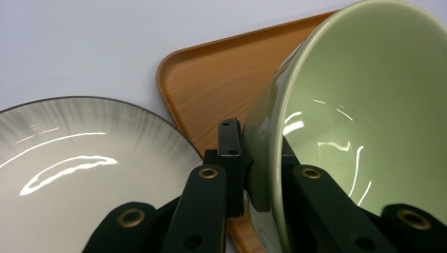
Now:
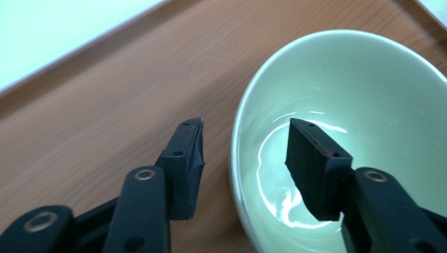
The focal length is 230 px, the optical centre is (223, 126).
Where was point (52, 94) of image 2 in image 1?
[237, 47]
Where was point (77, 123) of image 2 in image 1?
[248, 65]
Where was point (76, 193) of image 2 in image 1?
[245, 98]
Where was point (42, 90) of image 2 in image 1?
[235, 44]
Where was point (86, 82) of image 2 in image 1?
[253, 47]
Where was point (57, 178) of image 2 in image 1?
[237, 88]
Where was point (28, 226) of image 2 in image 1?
on the gripper
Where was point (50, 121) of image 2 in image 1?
[235, 60]
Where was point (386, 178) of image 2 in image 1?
on the gripper
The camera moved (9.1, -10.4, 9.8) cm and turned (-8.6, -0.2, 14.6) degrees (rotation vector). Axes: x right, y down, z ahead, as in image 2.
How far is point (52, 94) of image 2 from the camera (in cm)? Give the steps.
Match in image 1: (237, 47)
Lens distortion: small
With the camera's turn undone = (237, 47) rotated by (8.6, 0.2, -14.6) degrees = (212, 5)
Shift in x = 212 − 52 = 160 px
Pixels from centre = 212 − 223 = -11 px
Depth = (focal length × move right − pixels from centre × move ahead) / shift = (230 × 9.1 − (-11) × 9.8) / 160 = (2093 − (-107.8)) / 160 = 2200.8 / 160 = 13.8 cm
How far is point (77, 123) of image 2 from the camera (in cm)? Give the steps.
Match in image 1: (248, 65)
Lens distortion: small
With the camera's turn undone = (248, 65) rotated by (8.6, 0.2, -14.6) degrees = (229, 22)
Shift in x = 229 − 77 = 152 px
Pixels from centre = 229 − 223 = 6 px
Depth = (focal length × move right − pixels from centre × move ahead) / shift = (230 × 9.1 − 6 × 9.8) / 152 = (2093 − 58.8) / 152 = 2034.2 / 152 = 13.4 cm
